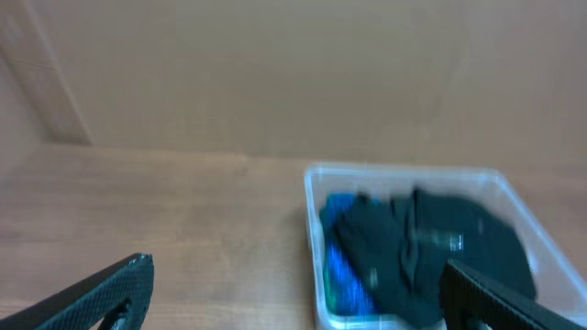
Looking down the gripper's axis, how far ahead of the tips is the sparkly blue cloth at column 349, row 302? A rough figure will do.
20cm
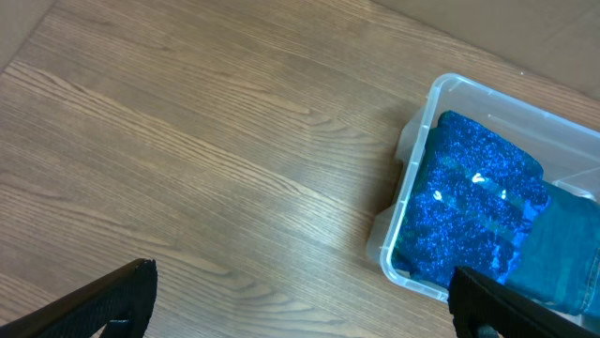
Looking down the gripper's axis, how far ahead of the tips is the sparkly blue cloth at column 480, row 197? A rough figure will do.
25cm
